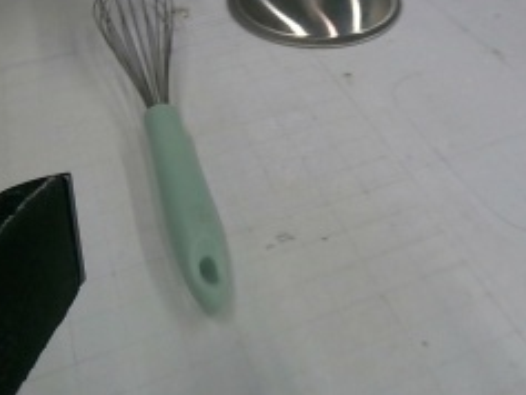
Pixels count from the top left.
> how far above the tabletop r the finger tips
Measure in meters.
The drop is 0.124 metres.
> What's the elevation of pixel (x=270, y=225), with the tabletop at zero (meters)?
It's 0.000 metres up.
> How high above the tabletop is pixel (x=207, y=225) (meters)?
It's 0.018 metres up.
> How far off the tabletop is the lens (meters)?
The camera is at 0.213 metres.
